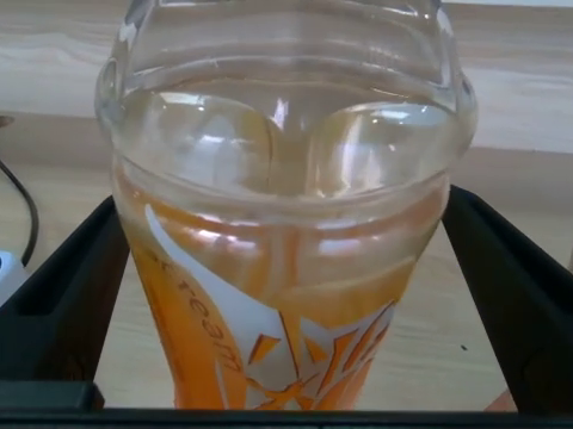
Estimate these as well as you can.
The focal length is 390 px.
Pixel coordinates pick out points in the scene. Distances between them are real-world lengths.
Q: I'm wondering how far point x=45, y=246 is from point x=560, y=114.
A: Around 42.8 centimeters
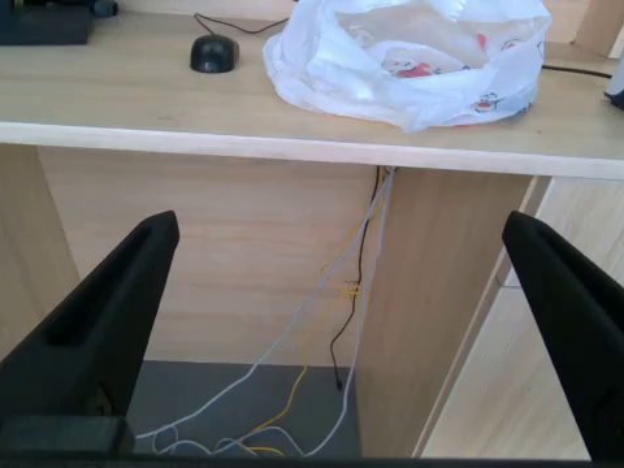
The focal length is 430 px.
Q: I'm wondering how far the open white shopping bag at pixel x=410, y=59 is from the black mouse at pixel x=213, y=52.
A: Around 21.7 centimeters
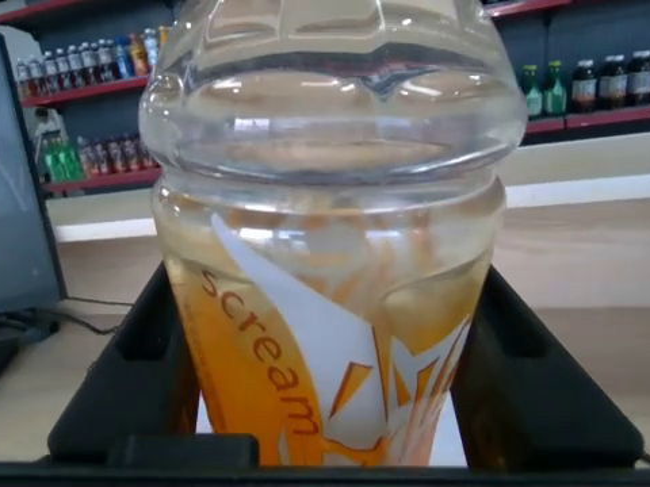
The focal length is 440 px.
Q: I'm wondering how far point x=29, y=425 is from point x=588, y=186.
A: Around 52.5 centimeters
